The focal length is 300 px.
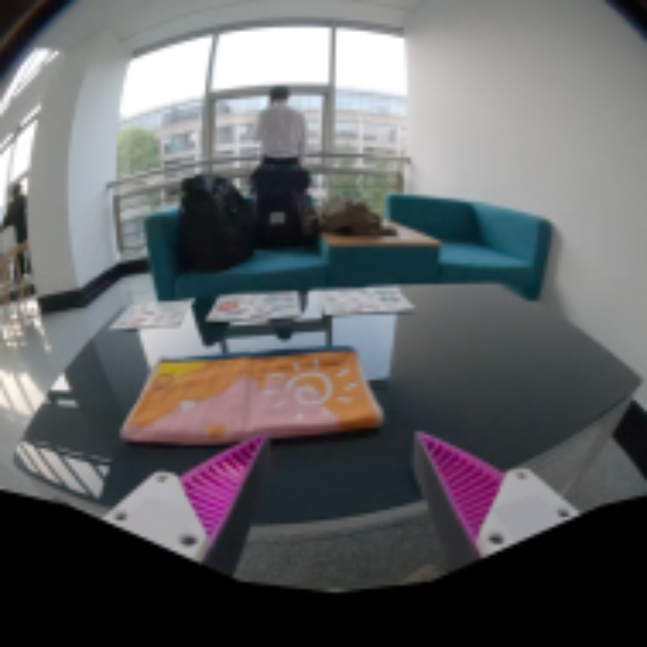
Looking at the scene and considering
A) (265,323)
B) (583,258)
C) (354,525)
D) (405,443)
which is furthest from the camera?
(583,258)

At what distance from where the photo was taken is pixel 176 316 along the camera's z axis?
25.68 inches

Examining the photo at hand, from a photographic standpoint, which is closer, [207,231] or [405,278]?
[207,231]

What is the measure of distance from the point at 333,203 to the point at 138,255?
2632mm

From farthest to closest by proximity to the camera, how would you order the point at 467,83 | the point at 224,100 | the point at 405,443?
the point at 224,100
the point at 467,83
the point at 405,443

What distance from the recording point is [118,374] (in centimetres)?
44.1

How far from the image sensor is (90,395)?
0.38 meters

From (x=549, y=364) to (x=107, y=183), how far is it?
144.71 inches

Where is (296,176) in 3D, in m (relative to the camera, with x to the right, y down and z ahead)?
(-0.145, -0.748, 1.394)

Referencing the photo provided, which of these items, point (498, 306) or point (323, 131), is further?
point (323, 131)

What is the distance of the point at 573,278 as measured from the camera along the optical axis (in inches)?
40.18

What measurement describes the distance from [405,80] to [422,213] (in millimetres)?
2120

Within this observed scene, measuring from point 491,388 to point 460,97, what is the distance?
2260 millimetres

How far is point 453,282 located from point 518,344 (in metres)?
0.72

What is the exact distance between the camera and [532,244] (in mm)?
1200

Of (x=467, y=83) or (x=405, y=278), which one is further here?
(x=467, y=83)

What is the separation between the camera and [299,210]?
1.41 metres

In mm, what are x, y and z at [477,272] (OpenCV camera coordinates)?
(675, -226, 1181)

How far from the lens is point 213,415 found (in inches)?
13.99

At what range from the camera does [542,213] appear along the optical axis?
115.7 centimetres

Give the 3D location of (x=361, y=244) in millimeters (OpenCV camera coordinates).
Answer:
(138, -292, 1079)

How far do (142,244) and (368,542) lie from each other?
3451 millimetres

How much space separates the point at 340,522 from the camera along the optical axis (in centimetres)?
24.1
